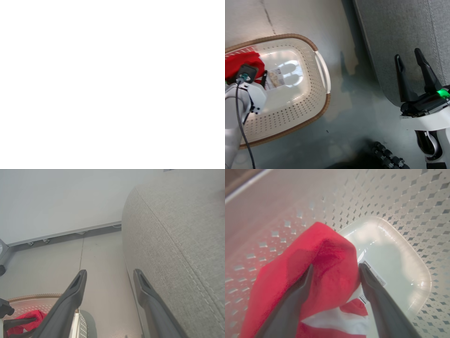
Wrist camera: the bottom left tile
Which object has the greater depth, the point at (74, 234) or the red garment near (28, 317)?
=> point at (74, 234)
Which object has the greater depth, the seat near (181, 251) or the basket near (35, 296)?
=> basket
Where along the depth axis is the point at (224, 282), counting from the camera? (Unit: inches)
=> 3.7
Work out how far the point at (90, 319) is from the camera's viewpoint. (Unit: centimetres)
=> 39.8
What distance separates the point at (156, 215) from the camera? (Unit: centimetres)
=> 19.2
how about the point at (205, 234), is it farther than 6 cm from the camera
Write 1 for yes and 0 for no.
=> 1
